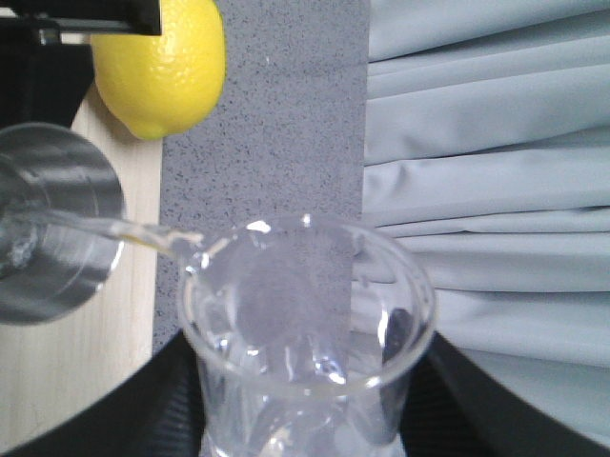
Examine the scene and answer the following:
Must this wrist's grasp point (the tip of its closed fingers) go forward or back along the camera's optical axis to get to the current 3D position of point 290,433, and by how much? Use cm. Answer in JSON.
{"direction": "back", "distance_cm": 2.4}

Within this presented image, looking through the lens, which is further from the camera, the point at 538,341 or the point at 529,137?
the point at 529,137

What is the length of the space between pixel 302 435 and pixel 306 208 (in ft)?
1.211

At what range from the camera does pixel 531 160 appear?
476 millimetres

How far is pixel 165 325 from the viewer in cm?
31.5

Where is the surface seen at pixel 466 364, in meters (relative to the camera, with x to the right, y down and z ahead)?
(0.029, 0.027, 0.087)

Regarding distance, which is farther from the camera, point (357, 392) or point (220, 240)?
point (220, 240)

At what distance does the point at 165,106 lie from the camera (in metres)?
0.221

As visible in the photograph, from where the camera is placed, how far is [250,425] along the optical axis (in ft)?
0.300

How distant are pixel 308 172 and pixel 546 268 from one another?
247mm

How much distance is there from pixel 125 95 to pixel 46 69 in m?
0.104

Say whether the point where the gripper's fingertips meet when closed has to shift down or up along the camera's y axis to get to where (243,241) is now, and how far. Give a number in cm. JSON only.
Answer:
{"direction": "up", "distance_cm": 2.7}

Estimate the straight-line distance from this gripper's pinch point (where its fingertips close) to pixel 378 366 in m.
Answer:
0.019

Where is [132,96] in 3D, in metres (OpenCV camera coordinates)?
(-0.081, -0.057, 0.218)

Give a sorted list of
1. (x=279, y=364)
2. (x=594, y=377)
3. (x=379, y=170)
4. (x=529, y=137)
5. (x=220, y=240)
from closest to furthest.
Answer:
1. (x=220, y=240)
2. (x=279, y=364)
3. (x=594, y=377)
4. (x=529, y=137)
5. (x=379, y=170)

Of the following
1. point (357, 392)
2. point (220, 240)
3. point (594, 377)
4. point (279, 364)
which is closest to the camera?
point (357, 392)

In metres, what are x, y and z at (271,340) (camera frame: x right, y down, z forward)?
(-0.010, 0.032, 0.124)

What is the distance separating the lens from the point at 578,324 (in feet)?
1.467

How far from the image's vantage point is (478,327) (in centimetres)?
48.6

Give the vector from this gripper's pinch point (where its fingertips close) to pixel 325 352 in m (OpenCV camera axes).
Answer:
(0.004, 0.005, 0.010)

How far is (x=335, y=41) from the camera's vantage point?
1.621ft

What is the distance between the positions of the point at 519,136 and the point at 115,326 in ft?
1.386

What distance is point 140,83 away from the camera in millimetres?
215

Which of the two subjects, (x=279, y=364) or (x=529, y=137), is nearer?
(x=279, y=364)

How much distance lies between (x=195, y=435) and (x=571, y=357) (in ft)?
1.462

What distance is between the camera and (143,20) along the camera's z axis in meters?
0.164

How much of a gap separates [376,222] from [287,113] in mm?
189
